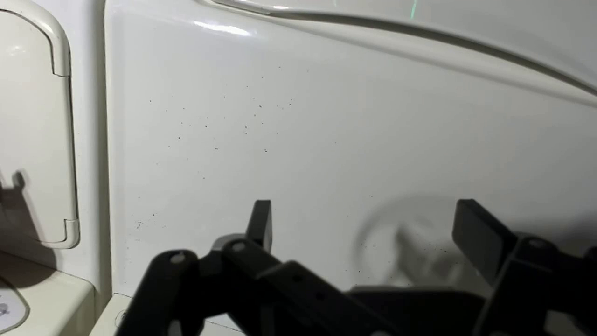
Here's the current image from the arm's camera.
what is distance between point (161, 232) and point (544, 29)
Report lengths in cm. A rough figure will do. I'd say 47 cm.
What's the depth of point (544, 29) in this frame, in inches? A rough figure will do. 11 in from the camera.
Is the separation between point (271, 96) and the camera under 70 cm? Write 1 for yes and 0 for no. 1
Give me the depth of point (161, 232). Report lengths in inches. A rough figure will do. 18 in, roughly.
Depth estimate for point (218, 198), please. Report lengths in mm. Estimated at 421 mm.
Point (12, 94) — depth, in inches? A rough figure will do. I'd estimate 16 in.
